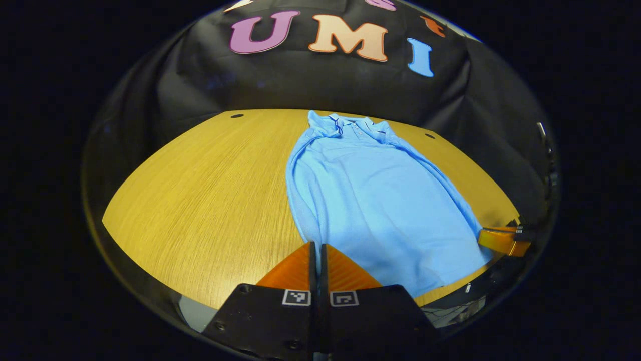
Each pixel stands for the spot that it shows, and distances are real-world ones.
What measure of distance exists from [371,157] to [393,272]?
0.783ft

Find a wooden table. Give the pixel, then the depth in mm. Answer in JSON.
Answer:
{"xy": [201, 190], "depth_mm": 192}

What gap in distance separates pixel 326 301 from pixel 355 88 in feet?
2.40

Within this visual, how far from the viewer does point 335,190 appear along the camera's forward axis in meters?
0.21

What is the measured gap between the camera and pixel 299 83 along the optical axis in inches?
20.85

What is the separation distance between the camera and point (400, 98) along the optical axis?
0.57 m

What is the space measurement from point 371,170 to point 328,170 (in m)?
0.08

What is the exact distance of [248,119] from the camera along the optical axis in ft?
1.56

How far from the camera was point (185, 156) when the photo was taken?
0.860 feet

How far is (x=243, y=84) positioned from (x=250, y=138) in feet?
1.37

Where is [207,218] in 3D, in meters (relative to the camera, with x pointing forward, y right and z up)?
(0.157, -0.141, -0.049)

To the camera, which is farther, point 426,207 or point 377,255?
point 426,207

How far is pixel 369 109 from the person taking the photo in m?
0.62

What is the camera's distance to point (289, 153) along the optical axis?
29.6 cm

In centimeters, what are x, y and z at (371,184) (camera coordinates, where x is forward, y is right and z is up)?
(23.6, 7.8, -0.2)

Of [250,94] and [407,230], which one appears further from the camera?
[250,94]

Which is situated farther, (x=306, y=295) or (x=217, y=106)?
(x=217, y=106)

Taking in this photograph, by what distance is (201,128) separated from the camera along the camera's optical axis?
16.09 inches
